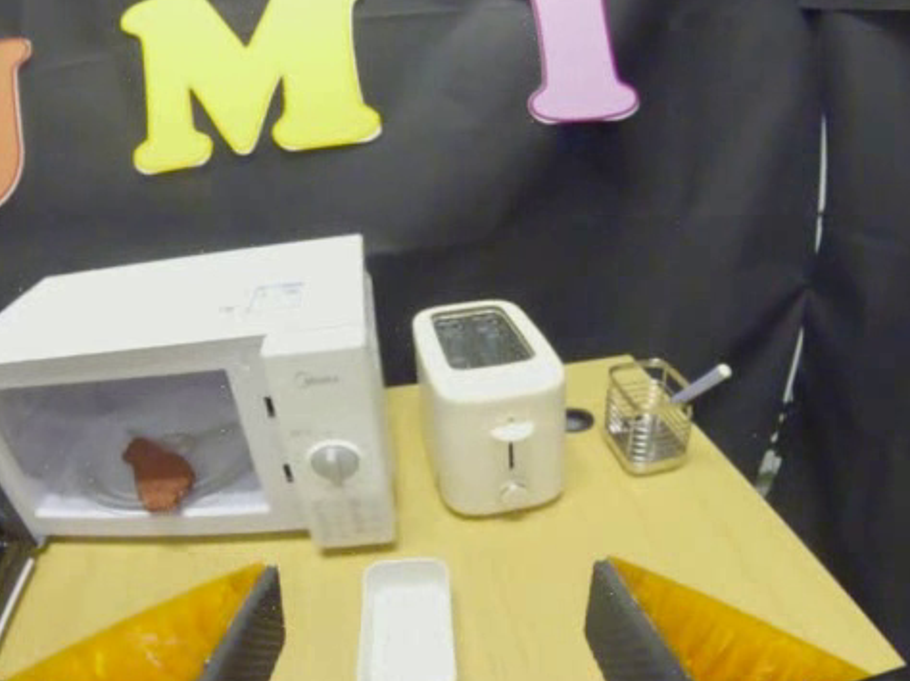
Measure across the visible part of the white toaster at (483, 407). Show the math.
Physical size ~ 12.8 cm
Endpoints: (423, 414), (563, 399)
Size in the image = sqrt((563 - 423)**2 + (414 - 399)**2) = 141 px
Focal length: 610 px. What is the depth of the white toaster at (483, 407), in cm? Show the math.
Distance from the camera = focal length * physical size / size in the image = 610 * 12.8 / 141 = 55.4 cm
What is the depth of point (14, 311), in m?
0.588
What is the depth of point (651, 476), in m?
0.616
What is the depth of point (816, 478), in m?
0.938
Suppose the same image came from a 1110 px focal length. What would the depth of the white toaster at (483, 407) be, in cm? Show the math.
Distance from the camera = focal length * physical size / size in the image = 1110 * 12.8 / 141 = 100.8 cm
